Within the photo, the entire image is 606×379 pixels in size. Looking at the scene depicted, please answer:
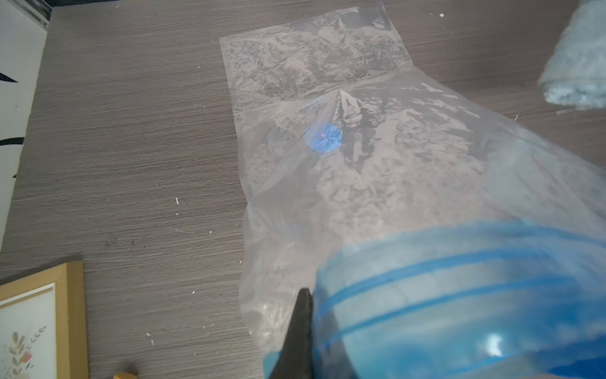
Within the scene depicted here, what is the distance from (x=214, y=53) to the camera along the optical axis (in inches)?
14.43

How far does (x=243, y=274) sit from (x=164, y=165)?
0.634 feet

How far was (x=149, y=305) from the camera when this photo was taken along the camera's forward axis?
0.274 meters

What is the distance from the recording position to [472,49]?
0.364 m

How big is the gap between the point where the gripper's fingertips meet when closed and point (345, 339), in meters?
0.054

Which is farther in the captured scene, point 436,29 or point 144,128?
point 436,29

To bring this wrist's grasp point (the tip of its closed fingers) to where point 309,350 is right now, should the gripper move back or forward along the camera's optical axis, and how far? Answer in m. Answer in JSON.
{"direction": "back", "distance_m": 0.031}

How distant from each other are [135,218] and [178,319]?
5.66 inches

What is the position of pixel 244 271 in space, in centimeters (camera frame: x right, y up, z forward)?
(-8.3, -10.8, 27.5)

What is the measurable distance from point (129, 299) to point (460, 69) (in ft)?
1.924

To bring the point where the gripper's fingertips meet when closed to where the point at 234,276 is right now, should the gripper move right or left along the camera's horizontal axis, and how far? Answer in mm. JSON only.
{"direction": "left", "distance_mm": 99}

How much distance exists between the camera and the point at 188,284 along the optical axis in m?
0.279

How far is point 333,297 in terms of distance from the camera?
0.626 feet

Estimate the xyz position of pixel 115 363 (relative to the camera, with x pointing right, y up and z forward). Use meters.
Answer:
(-0.237, -0.206, 0.259)

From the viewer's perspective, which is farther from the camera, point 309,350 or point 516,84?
point 516,84

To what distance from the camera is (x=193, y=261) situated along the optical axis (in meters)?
0.286

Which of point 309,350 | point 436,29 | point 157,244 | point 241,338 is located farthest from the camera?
point 436,29

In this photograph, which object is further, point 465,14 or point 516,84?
point 465,14

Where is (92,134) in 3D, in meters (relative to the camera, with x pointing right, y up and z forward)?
(-0.339, 0.071, 0.331)

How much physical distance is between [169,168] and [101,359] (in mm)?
235

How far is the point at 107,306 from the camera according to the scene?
0.898ft

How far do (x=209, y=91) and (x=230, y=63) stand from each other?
60 millimetres

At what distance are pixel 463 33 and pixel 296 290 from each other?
1.573ft

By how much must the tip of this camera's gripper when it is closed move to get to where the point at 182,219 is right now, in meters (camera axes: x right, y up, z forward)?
(-0.178, 0.001, 0.204)

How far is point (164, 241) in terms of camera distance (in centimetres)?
29.2

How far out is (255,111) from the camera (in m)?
0.335

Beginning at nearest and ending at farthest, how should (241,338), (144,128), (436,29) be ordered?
(241,338) → (144,128) → (436,29)
